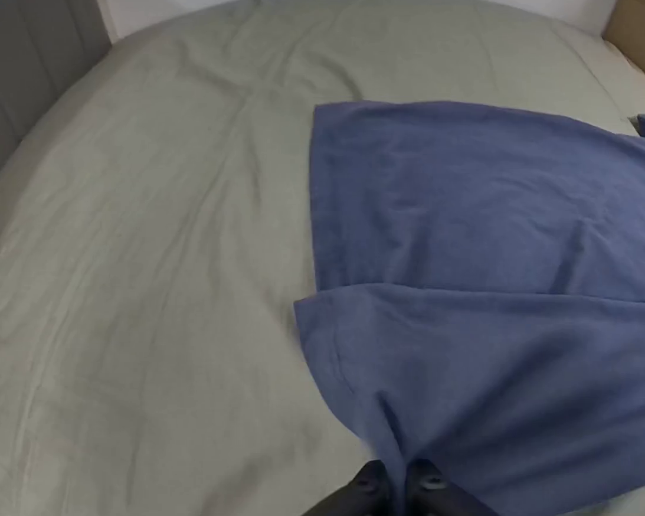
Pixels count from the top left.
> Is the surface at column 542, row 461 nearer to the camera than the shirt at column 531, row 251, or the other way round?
The surface at column 542, row 461.
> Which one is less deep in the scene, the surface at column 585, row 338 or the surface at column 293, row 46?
The surface at column 585, row 338 is closer to the camera.
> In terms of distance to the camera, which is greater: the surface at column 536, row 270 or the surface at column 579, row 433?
My answer is the surface at column 536, row 270.
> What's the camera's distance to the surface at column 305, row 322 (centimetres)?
Roughly 19.5 cm.
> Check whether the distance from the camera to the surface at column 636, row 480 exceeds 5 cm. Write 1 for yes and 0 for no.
1
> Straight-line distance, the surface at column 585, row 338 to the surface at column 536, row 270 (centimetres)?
It's about 5.7 cm.
